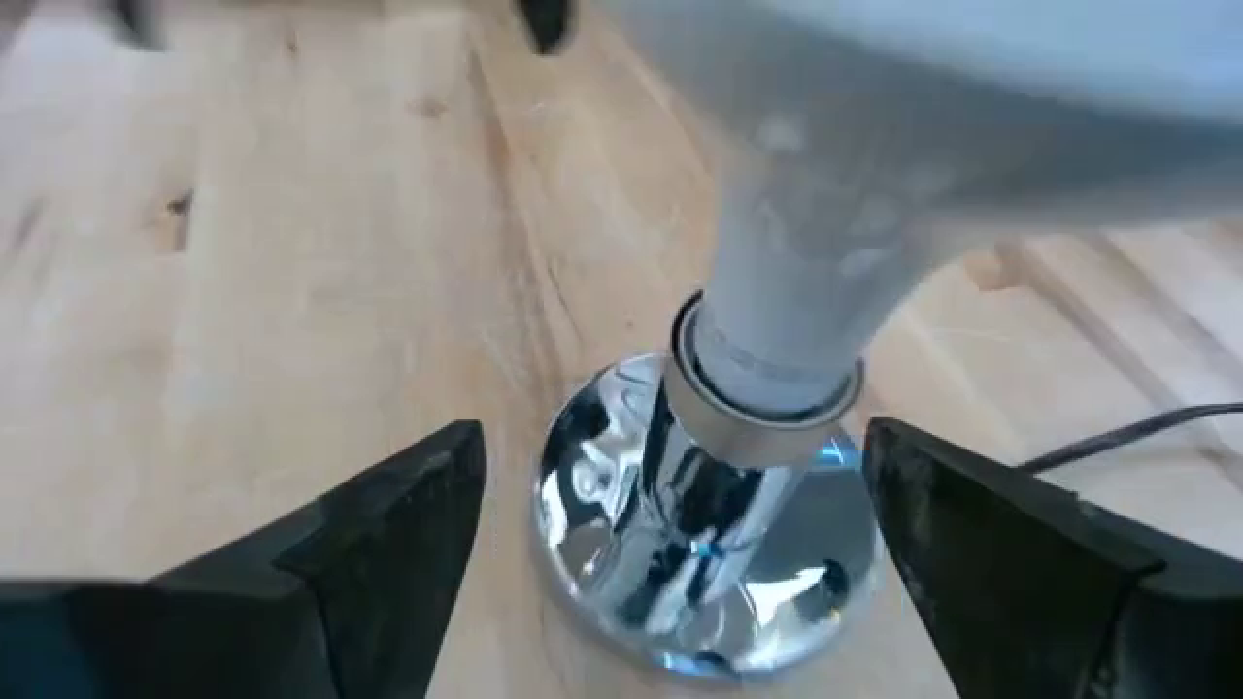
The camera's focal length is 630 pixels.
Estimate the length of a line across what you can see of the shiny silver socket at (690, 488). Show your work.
Actual size ≈ 9.7 cm
Opposite edges: (553, 427), (875, 571)
Size in pixels = sqrt((875 - 553)^2 + (571 - 427)^2) = 353 px
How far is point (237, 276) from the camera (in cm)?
22.2
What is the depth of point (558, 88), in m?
0.315
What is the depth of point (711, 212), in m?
0.268
